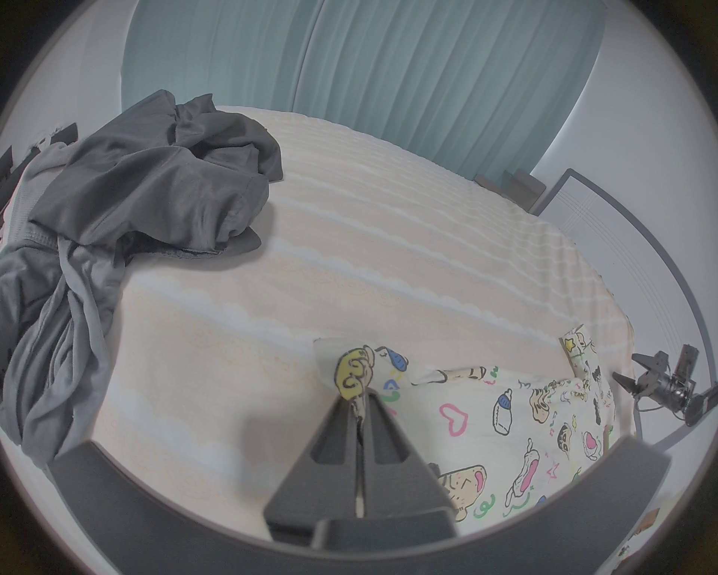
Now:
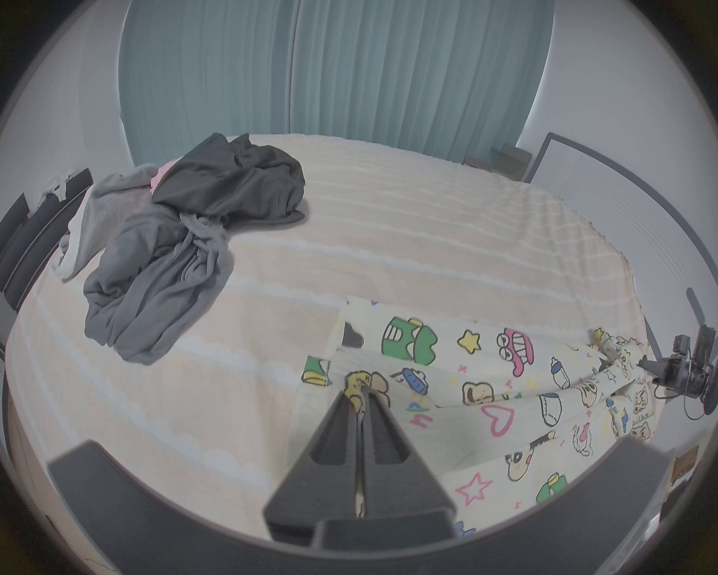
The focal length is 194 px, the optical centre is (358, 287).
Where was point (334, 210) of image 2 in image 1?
[315, 236]
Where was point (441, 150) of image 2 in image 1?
[452, 163]
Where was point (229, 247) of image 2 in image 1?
[123, 300]
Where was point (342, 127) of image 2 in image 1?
[351, 117]
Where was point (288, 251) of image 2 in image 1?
[209, 332]
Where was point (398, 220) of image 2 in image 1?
[415, 268]
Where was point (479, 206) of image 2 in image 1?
[503, 245]
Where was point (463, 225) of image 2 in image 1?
[495, 280]
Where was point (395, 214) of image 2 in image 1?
[410, 255]
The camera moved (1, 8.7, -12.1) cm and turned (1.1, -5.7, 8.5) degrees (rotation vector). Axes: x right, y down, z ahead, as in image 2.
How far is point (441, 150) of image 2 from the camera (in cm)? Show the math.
Match in image 1: (452, 163)
Lens distortion: too large to triangulate
Depth by eye ≈ 118.1 cm
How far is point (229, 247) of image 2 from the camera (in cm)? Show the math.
Match in image 1: (123, 300)
Lens distortion: too large to triangulate
Depth by eye ≈ 22.1 cm
